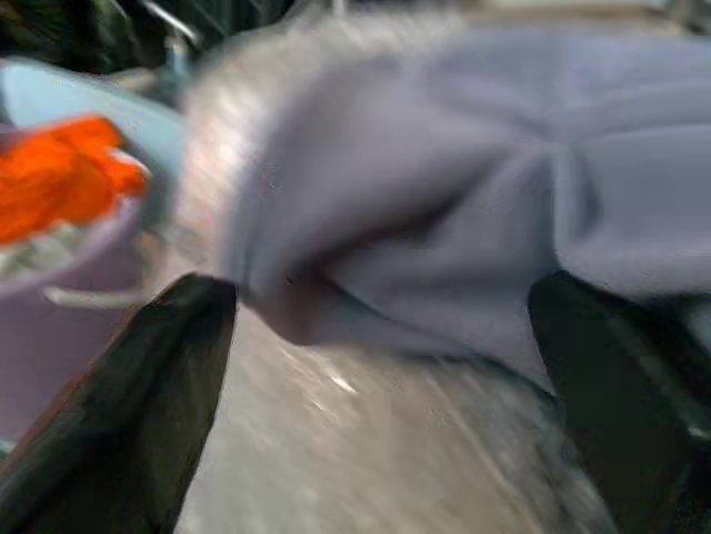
Query: In this picture, how far from the camera is the spot at pixel column 444, row 147? Give it in cm. Leave out the unit.
Result: 10.0
Query: Find the distance between the spot at pixel column 639, row 225 and the spot at pixel column 458, row 213. Give it in cm. Leave out the unit.
Result: 3.4
Query: The spot at pixel column 458, row 213 is how far from the camera? Give it in cm. Leave out the unit.
Result: 9.9
Query: Does the gap between the lens and the spot at pixel column 512, row 227 exceed 20 cm? (yes/no)
Result: No.
Query: How far off is the spot at pixel column 211, row 350 from whoever took this picture? Give it in cm. Leave out the unit.
Result: 8.3
Query: From where this photo was taken, how far away is the spot at pixel column 607, row 116? Give it in cm. Leave out the unit.
Result: 8.9
Query: How far from the camera would you say the spot at pixel column 639, row 225 is? Give it in cm. Leave out the unit.
Result: 7.9
